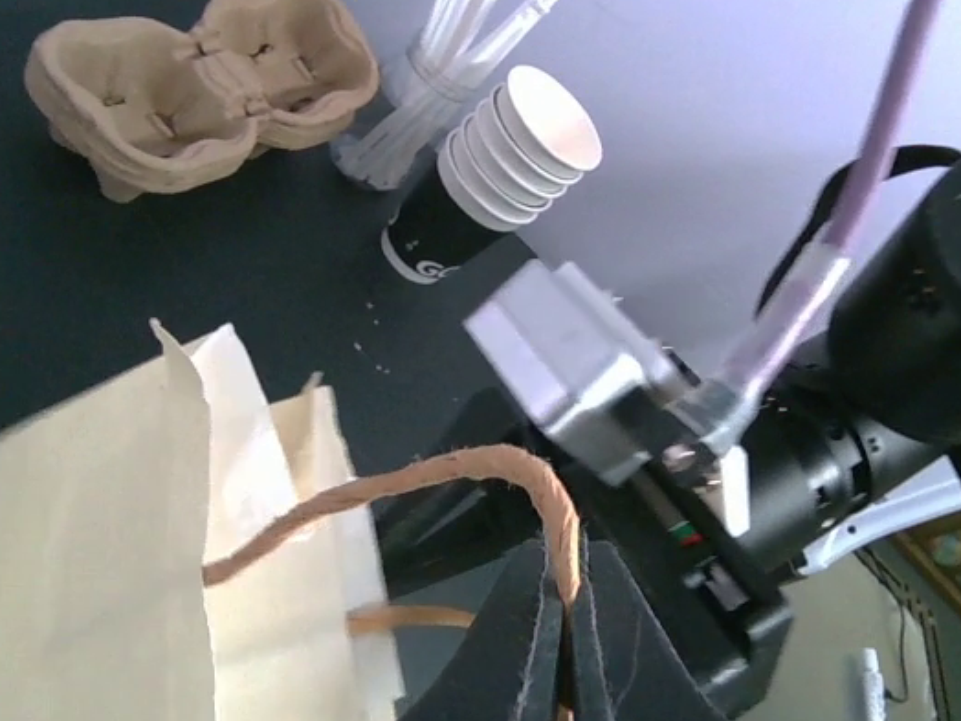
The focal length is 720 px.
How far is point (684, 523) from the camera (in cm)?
18.7
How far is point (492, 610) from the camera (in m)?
0.071
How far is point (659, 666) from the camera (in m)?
0.060
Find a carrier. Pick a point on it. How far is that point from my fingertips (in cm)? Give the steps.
Where the fingertips would meet: pixel (567, 579), depth ≈ 9.6 cm
Carrier: pixel (200, 77), depth ≈ 44.6 cm
Forward = object depth − fingertip depth = 44.6 − 9.6 = 35.0 cm
Right of the fingertips ≈ -22.6 cm
Down from the fingertips ≈ -19.0 cm
Straight-line distance = √(forward² + right² + down²) = √(35.0² + (-22.6)² + (-19.0)²) = 45.8 cm
